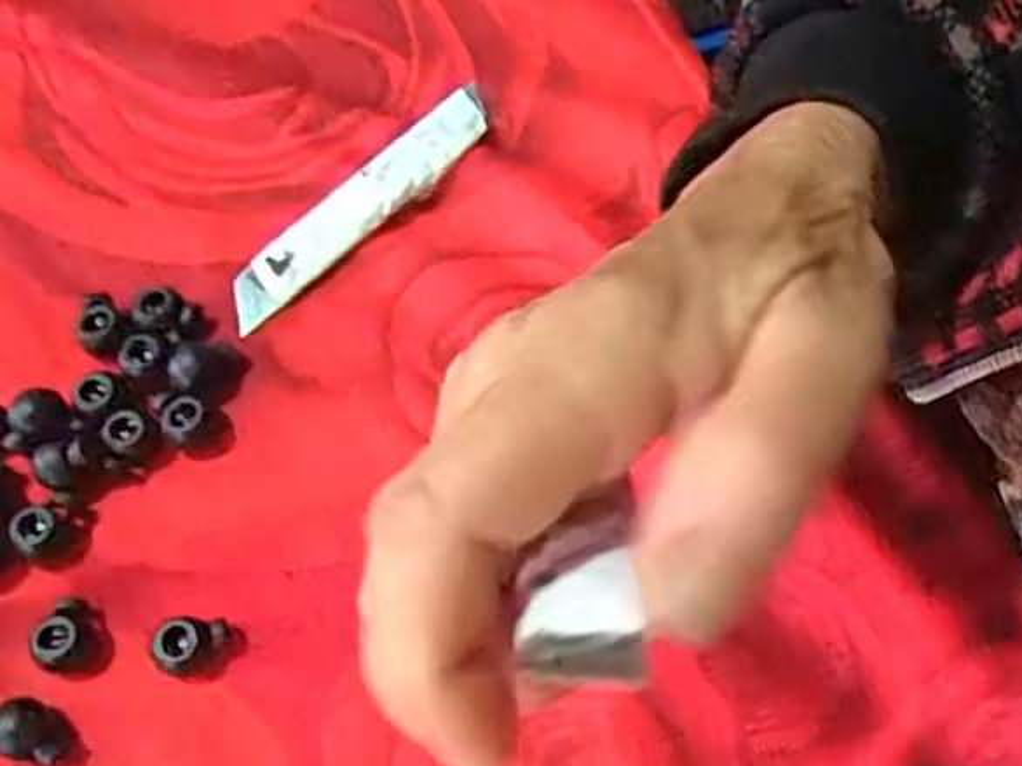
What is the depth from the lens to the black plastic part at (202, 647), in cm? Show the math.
Edges: (149, 646), (243, 646)
True span parallel to the image plane ~ 2.5 cm
Span in the image = 243 - 149 = 94 px
Focal length ~ 1060 px
Distance from the camera = focal length * true span / span in the image = 1060 * 2.5 / 94 = 28.2 cm
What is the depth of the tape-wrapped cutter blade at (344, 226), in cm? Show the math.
Edges: (235, 312), (484, 107)
True span parallel to the image plane ~ 10.0 cm
Span in the image = sqrt((484 - 235)**2 + (312 - 107)**2) = 323 px
Distance from the camera = focal length * true span / span in the image = 1060 * 10.0 / 323 = 32.8 cm
